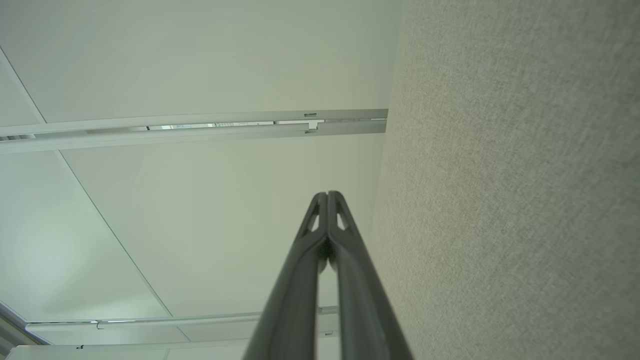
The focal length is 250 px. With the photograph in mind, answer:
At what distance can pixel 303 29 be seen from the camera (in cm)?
47.5
